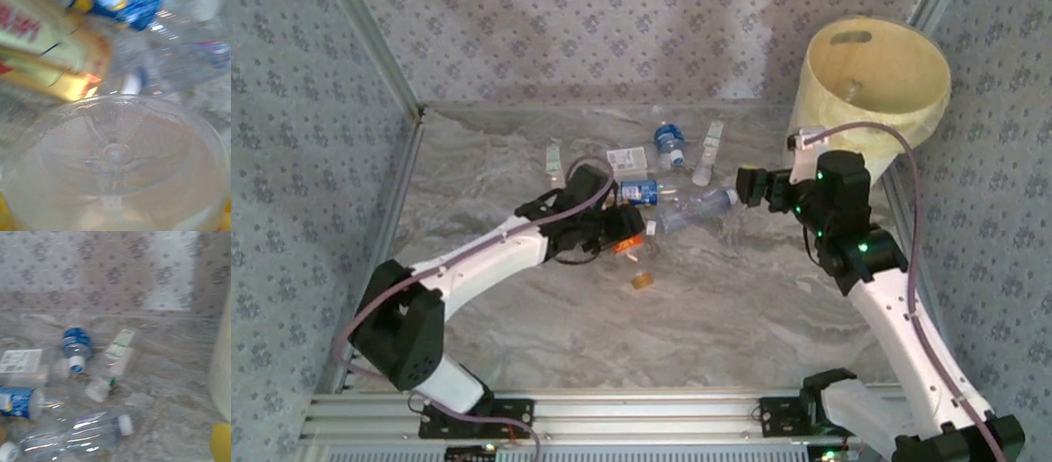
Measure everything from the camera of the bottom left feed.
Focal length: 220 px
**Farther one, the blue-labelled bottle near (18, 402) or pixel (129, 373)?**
Looks like pixel (129, 373).

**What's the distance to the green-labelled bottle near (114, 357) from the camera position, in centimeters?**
Roughly 42.0 centimeters.

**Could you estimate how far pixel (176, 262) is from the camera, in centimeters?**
Somewhere near 49.0 centimeters.

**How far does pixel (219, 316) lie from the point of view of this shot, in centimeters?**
56.2 centimeters.

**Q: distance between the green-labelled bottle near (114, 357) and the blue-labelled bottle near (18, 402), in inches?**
Straight line: 7.4 inches.

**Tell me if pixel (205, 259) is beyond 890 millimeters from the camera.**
No

